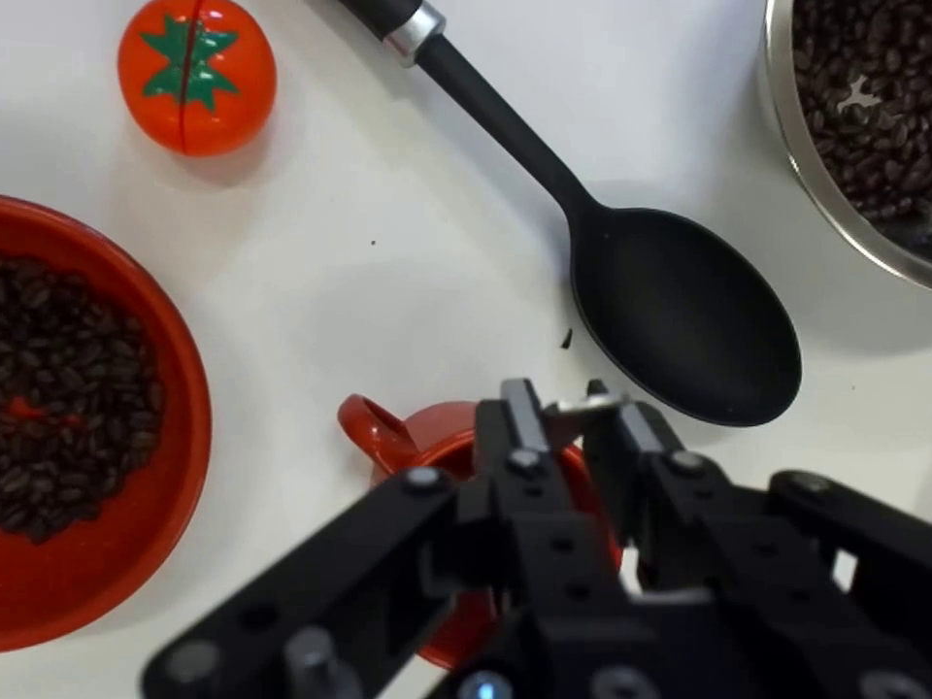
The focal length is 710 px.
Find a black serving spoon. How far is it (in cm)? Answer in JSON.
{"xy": [682, 309], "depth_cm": 29.9}
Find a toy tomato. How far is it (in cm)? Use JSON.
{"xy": [198, 74], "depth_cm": 25.4}
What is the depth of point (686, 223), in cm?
30.3
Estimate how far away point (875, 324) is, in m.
0.35
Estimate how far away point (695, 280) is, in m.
0.30
